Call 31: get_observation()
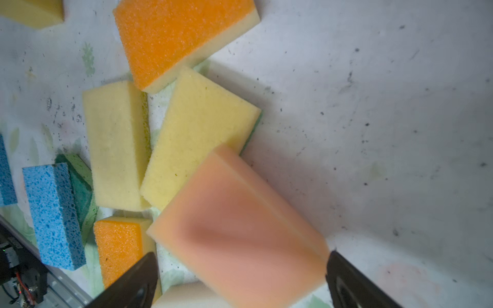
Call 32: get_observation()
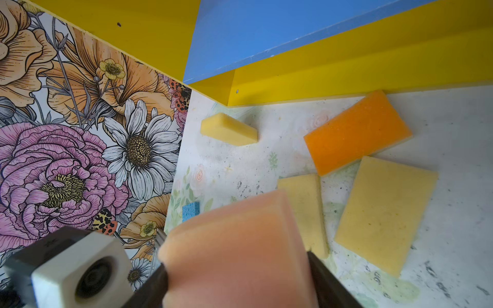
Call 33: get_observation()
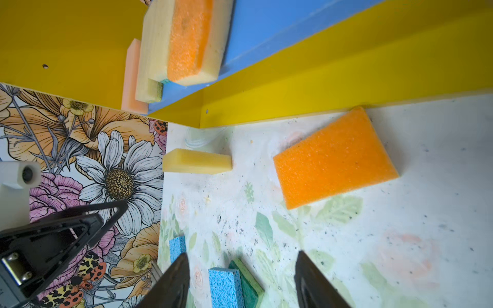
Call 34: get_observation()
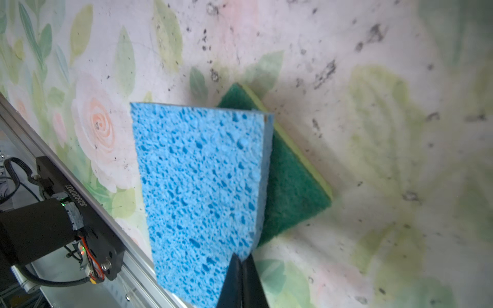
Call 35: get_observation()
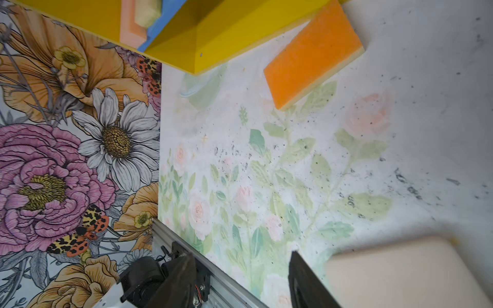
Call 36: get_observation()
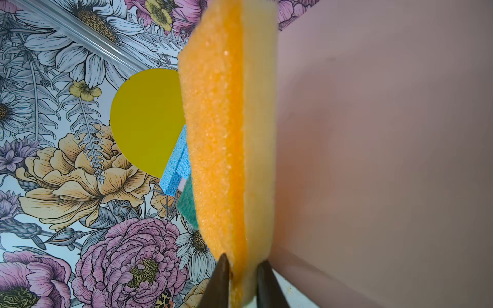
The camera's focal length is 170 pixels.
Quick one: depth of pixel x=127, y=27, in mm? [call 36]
450 millimetres
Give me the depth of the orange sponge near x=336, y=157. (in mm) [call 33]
180 millimetres
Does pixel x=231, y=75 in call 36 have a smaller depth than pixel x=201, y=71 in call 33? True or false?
true
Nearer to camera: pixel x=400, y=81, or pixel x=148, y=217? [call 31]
pixel x=400, y=81
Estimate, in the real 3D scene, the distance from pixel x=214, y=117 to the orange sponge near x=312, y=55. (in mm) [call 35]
239 millimetres
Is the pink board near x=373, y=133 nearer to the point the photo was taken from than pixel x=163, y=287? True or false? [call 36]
true
